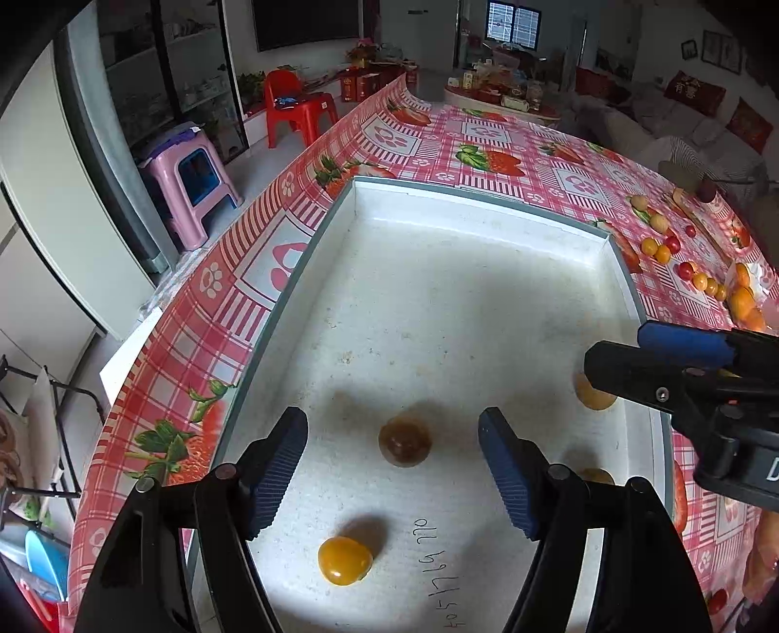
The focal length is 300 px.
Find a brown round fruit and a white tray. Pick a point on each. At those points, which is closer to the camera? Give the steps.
Brown round fruit: at (404, 438), depth ~ 11.4 cm
White tray: at (444, 304), depth ~ 17.7 cm
Depths: 11.4 < 17.7
Closer to the camera: brown round fruit
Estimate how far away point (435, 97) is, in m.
2.534
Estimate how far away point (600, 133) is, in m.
1.618
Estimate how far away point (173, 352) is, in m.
0.117
